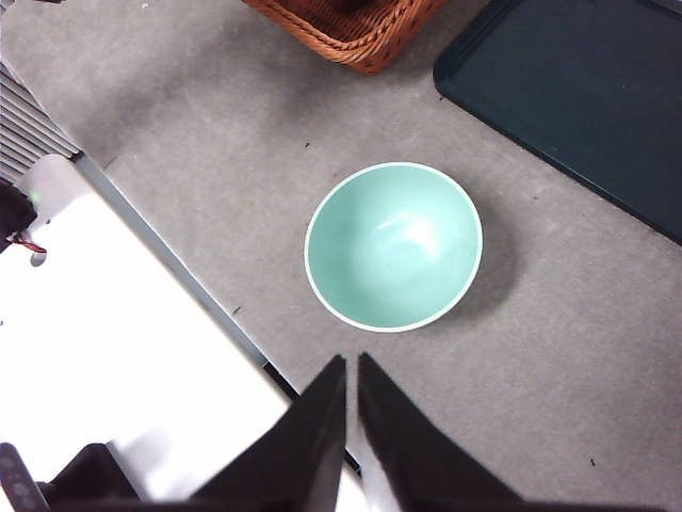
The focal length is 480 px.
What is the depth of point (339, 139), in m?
0.423
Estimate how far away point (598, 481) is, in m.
0.292
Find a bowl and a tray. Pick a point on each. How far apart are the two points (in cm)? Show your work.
Bowl: at (393, 245), depth ≈ 37.7 cm
Tray: at (586, 86), depth ≈ 37.1 cm
Difference in the image plane ≈ 19.1 cm
Depth difference = 37.7 - 37.1 = 0.6 cm
Total distance = sqrt(difference in the image plane^2 + depth difference^2) = sqrt(19.1^2 + 0.6^2) = 19.1 cm
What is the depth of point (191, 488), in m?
0.358
